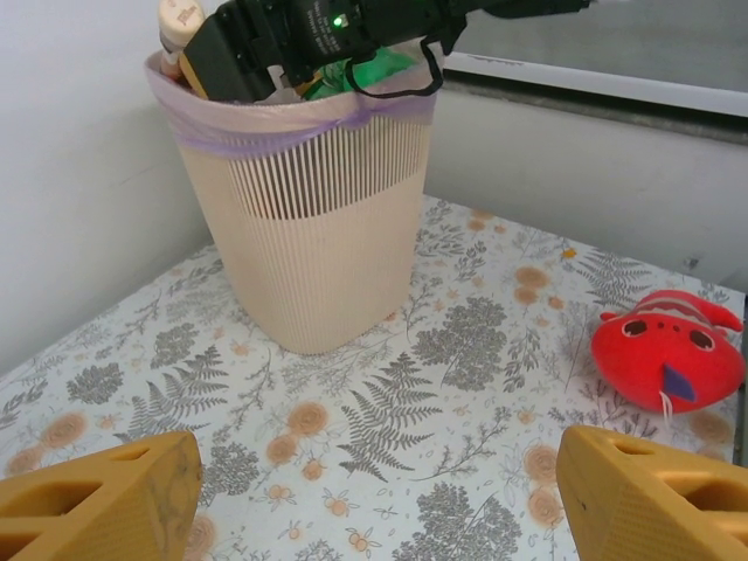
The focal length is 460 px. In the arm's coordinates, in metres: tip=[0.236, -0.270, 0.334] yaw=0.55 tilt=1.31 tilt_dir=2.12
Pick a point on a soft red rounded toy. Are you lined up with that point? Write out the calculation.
Soft red rounded toy: at (666, 353)
Where the gripper would land if lowered straight down: below the image
Gap right in the image ≈ 0.265 m
Gap up in the image ≈ 0.234 m
Image right, in the arm's axes = (cos(yaw), sin(yaw)) = (cos(0.55), sin(0.55)) = (0.853, 0.523)
Image up, in the arm's axes = (-sin(yaw), cos(yaw)) = (-0.523, 0.853)
Move = gap right · image right + gap up · image up = 0.265 · (0.853, 0.523) + 0.234 · (-0.523, 0.853) = (0.104, 0.338) m
New position = tip + move = (0.236, -0.270) + (0.104, 0.338) = (0.340, 0.068) m
Length of the move = √(0.104² + 0.338²) = 0.354 m
Lined up (within 0.02 m)? 0.354 ≥ 0.02, so no
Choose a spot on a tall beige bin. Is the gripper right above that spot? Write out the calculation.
Tall beige bin: at (310, 187)
Where the gripper would land if lowered straight down: below the image
Gap right in the image ≈ -0.057 m
Gap up in the image ≈ 0.294 m
Image right, in the arm's axes = (cos(yaw), sin(yaw)) = (cos(0.55), sin(0.55)) = (0.853, 0.523)
Image up, in the arm's axes = (-sin(yaw), cos(yaw)) = (-0.523, 0.853)
Move = gap right · image right + gap up · image up = -0.057 · (0.853, 0.523) + 0.294 · (-0.523, 0.853) = (-0.202, 0.221) m
New position = tip + move = (0.236, -0.270) + (-0.202, 0.221) = (0.034, -0.049) m
Length of the move = √((-0.202)² + 0.221²) = 0.299 m
Lined up (within 0.02 m)? 0.299 ≥ 0.02, so no
